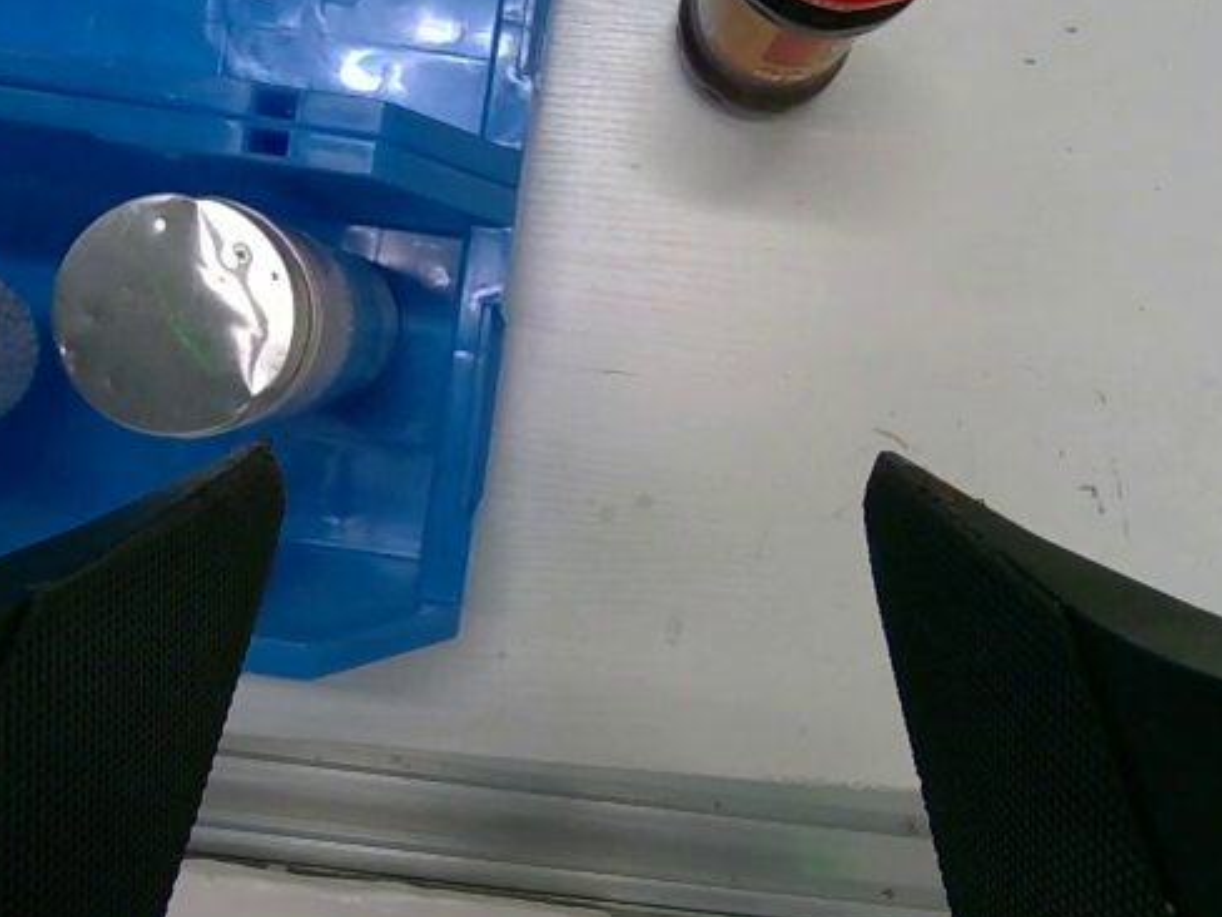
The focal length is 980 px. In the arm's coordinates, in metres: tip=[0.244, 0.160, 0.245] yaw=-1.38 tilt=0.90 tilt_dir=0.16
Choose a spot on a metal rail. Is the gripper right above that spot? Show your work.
Metal rail: at (564, 853)
Where the gripper would land: (573, 416)
Offset right in the picture: about -0.003 m
Offset up in the picture: about -0.177 m
Picture right, in the arm's axes = (cos(yaw), sin(yaw)) = (cos(-1.38), sin(-1.38)) = (0.190, -0.982)
Picture up, in the arm's axes = (-sin(yaw), cos(yaw)) = (0.982, 0.190)
Move = offset right * picture right + offset up * picture up = -0.003 * (0.190, -0.982) + (-0.177) * (0.982, 0.190) = (-0.174, -0.031) m
Goal = tip + move = (0.244, 0.160) + (-0.174, -0.031) = (0.070, 0.129) m
Distance to move = sqrt((-0.174)^2 + (-0.031)^2) = 0.177 m
Lined up (within 0.02 m)? 0.177 >= 0.02, so no
